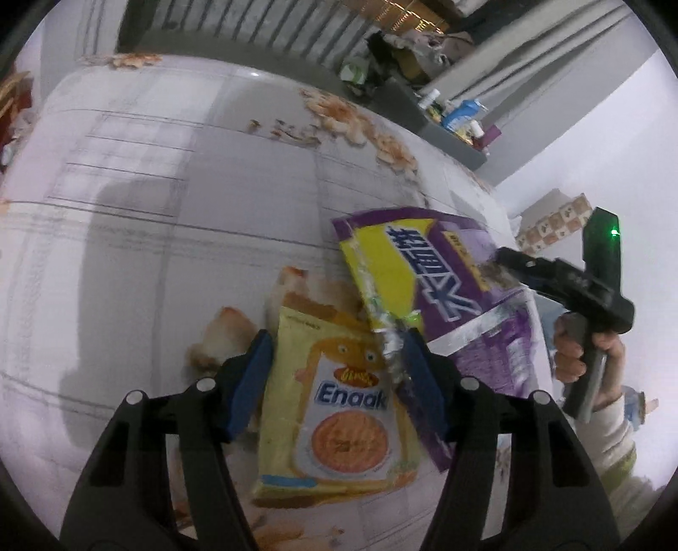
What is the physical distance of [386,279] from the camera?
15.8cm

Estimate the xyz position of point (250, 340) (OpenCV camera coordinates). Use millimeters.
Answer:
(-46, 35, 124)

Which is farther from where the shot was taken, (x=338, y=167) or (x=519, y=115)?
(x=519, y=115)

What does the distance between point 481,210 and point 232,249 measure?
0.399 metres

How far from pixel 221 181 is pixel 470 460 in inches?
7.39

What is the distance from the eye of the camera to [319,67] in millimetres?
1613

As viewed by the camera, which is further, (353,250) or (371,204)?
(371,204)

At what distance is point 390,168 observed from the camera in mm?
275

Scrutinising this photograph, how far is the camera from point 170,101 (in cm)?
15.4

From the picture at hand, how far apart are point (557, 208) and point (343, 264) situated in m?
1.715

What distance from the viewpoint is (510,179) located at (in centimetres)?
113.8

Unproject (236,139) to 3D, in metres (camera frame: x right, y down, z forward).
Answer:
(-0.083, -0.105, 0.176)

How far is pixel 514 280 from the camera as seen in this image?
218mm

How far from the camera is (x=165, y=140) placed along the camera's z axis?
14.0cm

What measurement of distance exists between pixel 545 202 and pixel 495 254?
1.700m

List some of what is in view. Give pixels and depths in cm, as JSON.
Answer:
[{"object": "flowered table cloth", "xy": [169, 211], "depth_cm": 12.5}, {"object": "yellow Enaak snack wrapper", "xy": [334, 407], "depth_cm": 11.2}, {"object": "grey shelf", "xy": [458, 140], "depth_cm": 93.0}]

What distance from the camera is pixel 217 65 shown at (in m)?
0.206

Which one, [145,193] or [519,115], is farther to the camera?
[519,115]
